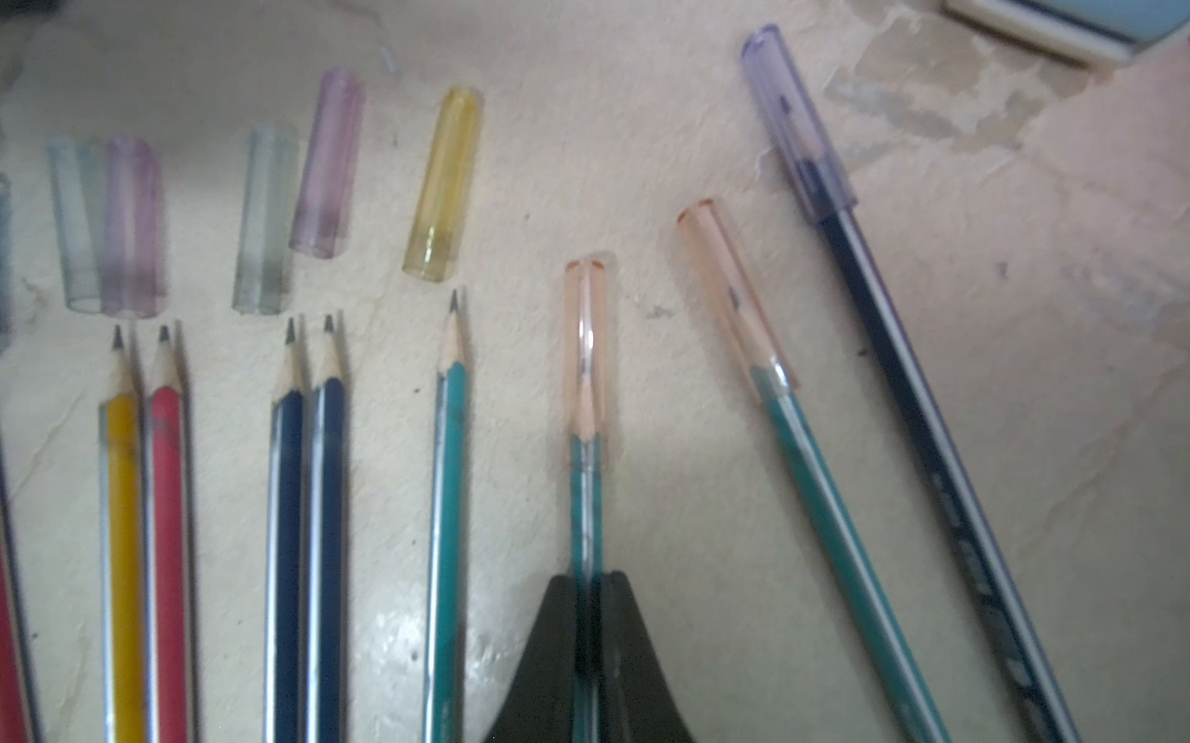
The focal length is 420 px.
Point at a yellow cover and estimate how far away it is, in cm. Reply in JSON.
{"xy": [444, 186], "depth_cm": 10.8}
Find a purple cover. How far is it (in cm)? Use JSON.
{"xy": [799, 121], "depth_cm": 10.3}
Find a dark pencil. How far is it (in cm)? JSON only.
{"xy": [914, 399], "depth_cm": 9.5}
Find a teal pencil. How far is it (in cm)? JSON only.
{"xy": [586, 501], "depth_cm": 10.1}
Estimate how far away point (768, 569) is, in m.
0.099
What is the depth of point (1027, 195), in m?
0.103
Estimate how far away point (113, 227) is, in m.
0.118
